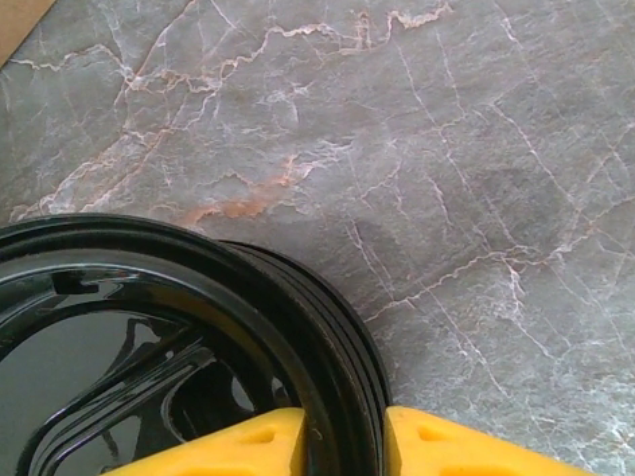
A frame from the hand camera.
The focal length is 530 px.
Quick one: the spot at pixel (315, 389) nearer the lens than the spot at pixel (397, 335)? Yes or no? yes
How far does the camera sit from the spot at pixel (285, 184)? [mm] Tell me briefly. 147 millimetres from the camera.
distance the spot at pixel (53, 465) and the spot at pixel (397, 335)
[mm] Tell me briefly. Approximately 82 millimetres.
What is the distance between the spot at pixel (361, 93) and the spot at pixel (315, 389), measured point to point? [mm] Tell me briefly. About 83 millimetres, straight-line.
What is the depth value of the spot at pixel (22, 386)? [mm] Tell me briefly. About 99 millimetres from the camera.
From the spot at pixel (285, 184), how far is the spot at pixel (22, 386)? [mm] Tell me briefly. Around 78 millimetres.
How much extra distance from the camera does the spot at pixel (361, 93) have compared with the spot at pixel (53, 465)? [mm] Tell me briefly. By about 40 millimetres.
